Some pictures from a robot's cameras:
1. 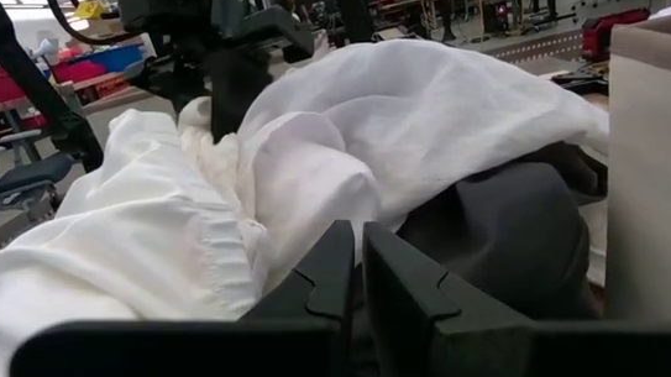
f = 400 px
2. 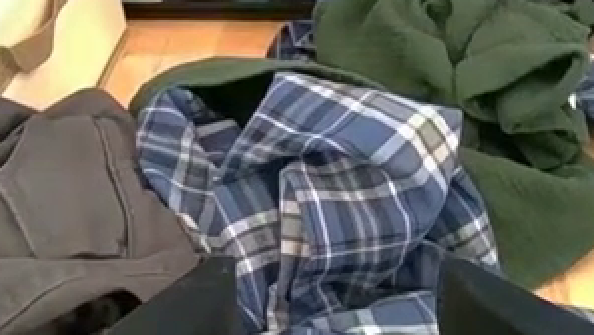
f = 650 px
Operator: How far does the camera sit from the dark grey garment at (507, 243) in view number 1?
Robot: 17.5 cm
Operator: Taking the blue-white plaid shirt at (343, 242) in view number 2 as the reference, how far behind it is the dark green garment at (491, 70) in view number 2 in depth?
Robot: 12.1 cm
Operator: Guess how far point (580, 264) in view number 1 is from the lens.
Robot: 17.3 cm
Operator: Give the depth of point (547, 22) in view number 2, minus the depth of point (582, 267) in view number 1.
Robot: 24.3 cm
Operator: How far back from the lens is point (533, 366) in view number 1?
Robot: 3.7 cm
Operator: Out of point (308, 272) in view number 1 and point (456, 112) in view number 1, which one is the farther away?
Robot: Point (456, 112) in view number 1
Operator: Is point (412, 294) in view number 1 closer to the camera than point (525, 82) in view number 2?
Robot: Yes
